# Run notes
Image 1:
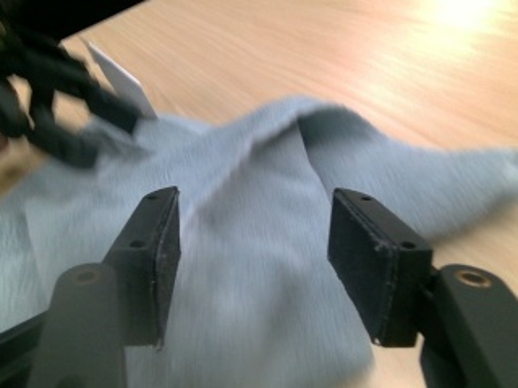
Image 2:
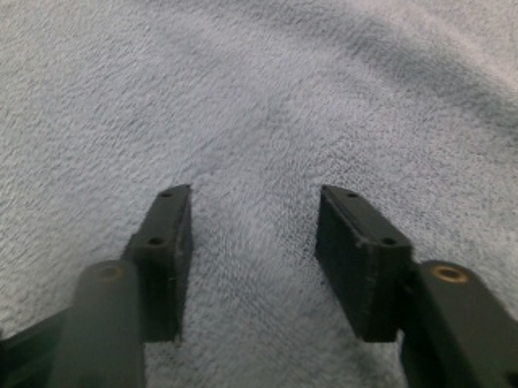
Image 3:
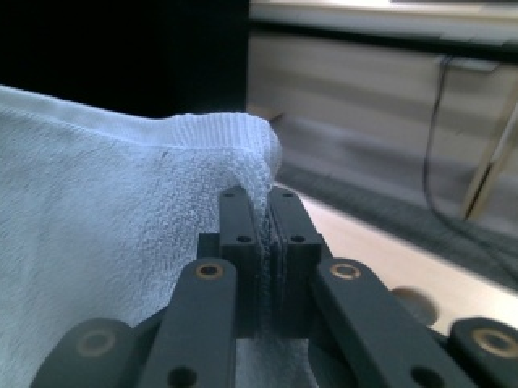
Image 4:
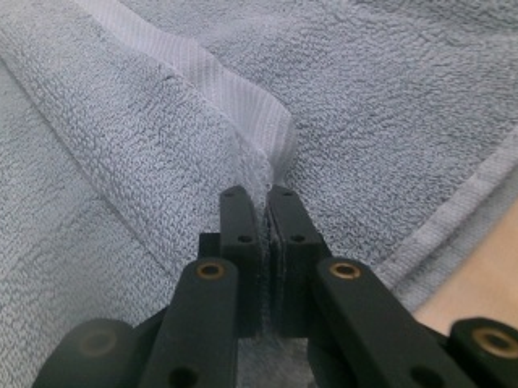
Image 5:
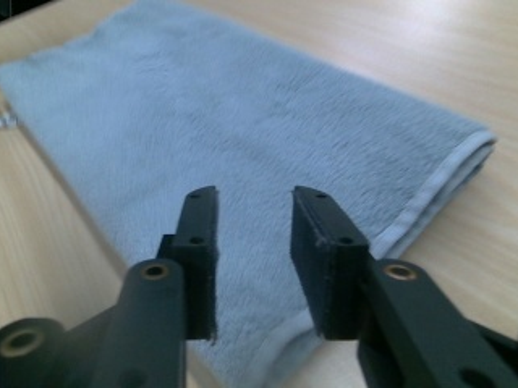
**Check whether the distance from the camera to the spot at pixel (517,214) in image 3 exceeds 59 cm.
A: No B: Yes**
B

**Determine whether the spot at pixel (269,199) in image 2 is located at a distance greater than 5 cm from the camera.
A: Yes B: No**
A

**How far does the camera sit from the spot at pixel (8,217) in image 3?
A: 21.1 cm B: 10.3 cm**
A

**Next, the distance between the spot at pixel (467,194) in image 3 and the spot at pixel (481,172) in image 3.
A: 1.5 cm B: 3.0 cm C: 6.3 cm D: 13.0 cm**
D

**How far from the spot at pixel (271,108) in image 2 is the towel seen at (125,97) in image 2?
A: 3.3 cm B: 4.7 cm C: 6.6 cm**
C

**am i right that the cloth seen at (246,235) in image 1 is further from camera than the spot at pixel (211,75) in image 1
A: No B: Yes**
A

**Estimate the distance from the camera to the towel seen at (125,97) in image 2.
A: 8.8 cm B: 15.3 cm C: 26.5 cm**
B

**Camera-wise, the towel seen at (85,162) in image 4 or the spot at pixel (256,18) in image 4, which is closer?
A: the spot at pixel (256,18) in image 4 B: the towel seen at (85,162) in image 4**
B

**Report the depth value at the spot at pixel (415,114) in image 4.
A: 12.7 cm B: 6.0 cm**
A

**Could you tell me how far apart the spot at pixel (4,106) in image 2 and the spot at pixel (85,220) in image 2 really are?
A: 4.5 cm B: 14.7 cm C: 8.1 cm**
C

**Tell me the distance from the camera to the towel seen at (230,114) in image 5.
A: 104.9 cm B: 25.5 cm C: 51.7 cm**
B

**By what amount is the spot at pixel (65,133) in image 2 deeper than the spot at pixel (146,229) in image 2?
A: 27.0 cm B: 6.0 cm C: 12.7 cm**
B

